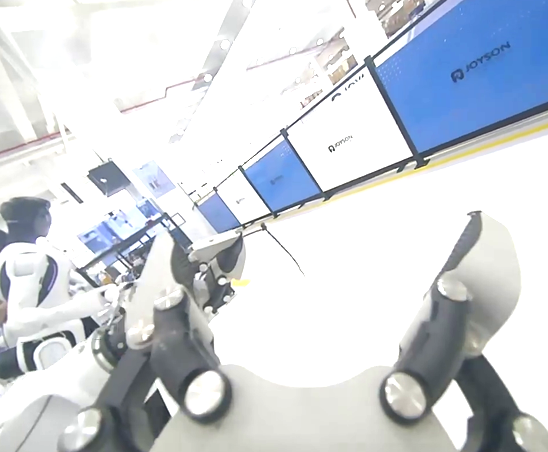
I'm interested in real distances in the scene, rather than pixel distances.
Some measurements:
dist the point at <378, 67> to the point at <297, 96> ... 4.61m
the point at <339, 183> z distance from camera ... 3.00m
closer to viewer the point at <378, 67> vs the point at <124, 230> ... the point at <378, 67>
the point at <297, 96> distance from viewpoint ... 6.20m
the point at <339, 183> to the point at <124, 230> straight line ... 3.09m
